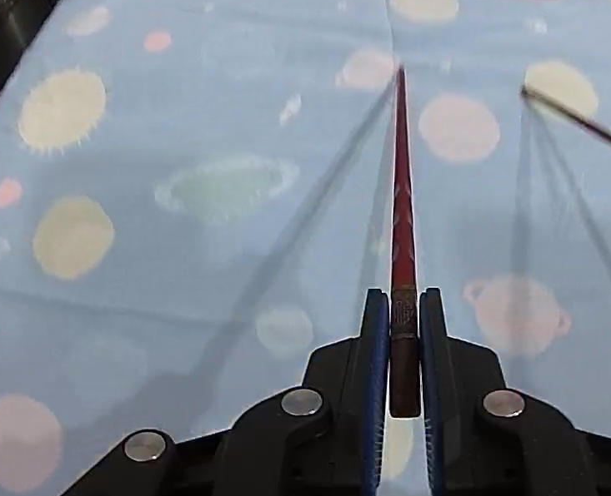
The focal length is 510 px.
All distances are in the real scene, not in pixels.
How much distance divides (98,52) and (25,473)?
259 millimetres

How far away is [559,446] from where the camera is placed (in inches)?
2.50

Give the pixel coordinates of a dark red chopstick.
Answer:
(403, 196)

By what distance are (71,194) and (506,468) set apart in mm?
257

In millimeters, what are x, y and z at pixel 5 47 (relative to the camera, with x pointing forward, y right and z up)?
(489, -360, 209)

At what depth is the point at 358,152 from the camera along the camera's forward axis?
0.882 ft

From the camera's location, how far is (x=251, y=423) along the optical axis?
7.7cm

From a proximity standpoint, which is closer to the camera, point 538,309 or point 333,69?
point 538,309

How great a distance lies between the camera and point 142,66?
30.2 cm

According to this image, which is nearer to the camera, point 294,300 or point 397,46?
point 294,300

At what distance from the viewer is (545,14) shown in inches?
12.73

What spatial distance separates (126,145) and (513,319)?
0.223 metres

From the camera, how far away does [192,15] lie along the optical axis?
324 mm

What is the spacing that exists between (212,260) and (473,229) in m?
0.129

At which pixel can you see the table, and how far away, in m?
(152, 146), 0.274 m

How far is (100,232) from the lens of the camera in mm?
250

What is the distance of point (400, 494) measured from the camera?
7.60 inches

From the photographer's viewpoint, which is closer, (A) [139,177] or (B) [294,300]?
(B) [294,300]

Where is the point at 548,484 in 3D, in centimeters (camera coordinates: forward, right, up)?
(5.7, 3.0, -3.3)
